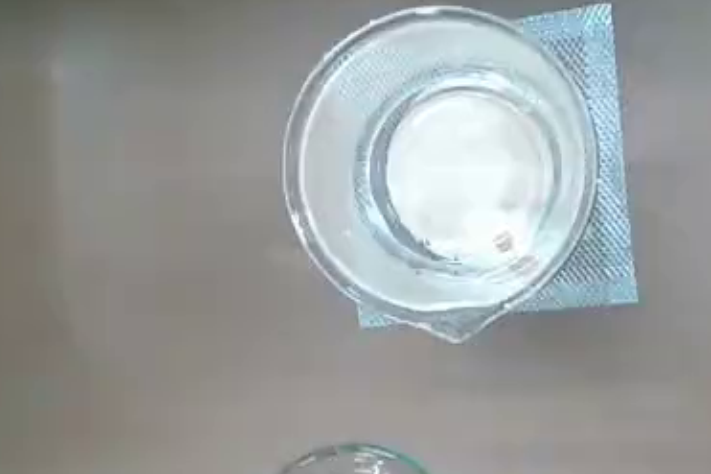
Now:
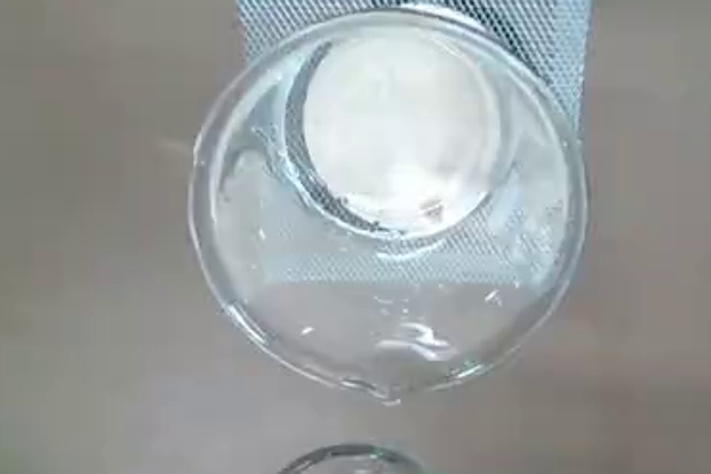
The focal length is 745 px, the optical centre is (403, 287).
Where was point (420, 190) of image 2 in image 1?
[490, 228]
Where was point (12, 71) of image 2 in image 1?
[161, 206]
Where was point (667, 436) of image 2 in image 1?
out of view
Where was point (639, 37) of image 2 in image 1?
[689, 110]
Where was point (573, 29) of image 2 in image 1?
[604, 73]
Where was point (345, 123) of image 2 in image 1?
[421, 176]
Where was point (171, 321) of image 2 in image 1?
[292, 416]
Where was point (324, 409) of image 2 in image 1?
out of view
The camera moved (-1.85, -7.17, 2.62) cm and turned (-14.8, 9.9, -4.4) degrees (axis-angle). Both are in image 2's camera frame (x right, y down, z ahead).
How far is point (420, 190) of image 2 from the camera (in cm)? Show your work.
In image 1: (490, 228)
Lens distortion: small
Corrected for the turn = (490, 228) rotated by (14.8, -9.9, 4.4) degrees = (374, 29)
Parallax in y = 29 - 190 = -161 px
Pixels from centre = 29 - 287 = -258 px
Depth = (focal length * move down - pixels from centre * move ahead) / parallax = (745 * (-7.17) - (-258) * 2.62) / (-161) = (-5341.65 - (-675.96)) / (-161) = -4665.69 / (-161) = 29.0 cm
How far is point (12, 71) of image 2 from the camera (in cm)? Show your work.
In image 1: (161, 206)
Lens distortion: small
Corrected for the turn = (161, 206) rotated by (14.8, -9.9, 4.4) degrees = (0, -42)
Parallax in y = -42 - 71 = -113 px
Pixels from centre = -42 - 287 = -329 px
Depth = (focal length * move down - pixels from centre * move ahead) / parallax = (745 * (-7.17) - (-329) * 2.62) / (-113) = (-5341.65 - (-861.98)) / (-113) = -4479.67 / (-113) = 39.6 cm
